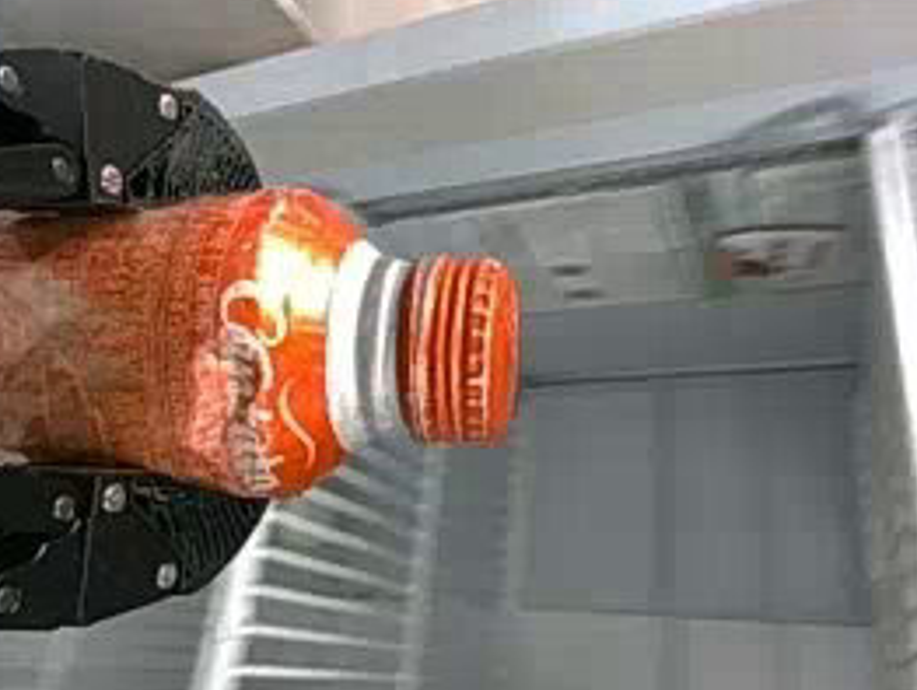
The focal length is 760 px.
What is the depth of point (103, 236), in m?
0.141
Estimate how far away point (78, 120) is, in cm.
12.8
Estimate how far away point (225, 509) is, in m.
0.159
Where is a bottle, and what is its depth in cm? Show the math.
Location: (197, 341)
Edges: (196, 201), (196, 481)
Span in pixels = 481 − 201 = 280 px
Real span ≈ 5.2 cm
Depth = focal length × real span / span in pixels = 760 × 5.2 / 280 = 14.1 cm
